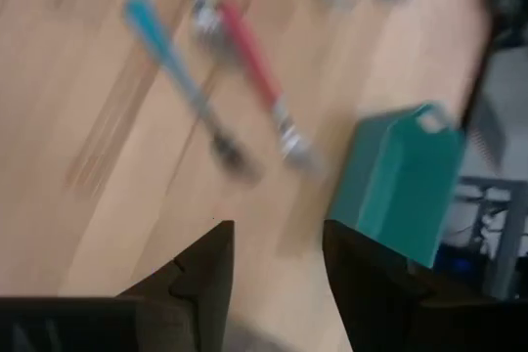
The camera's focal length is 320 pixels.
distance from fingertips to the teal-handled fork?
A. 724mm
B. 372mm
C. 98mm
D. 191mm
D

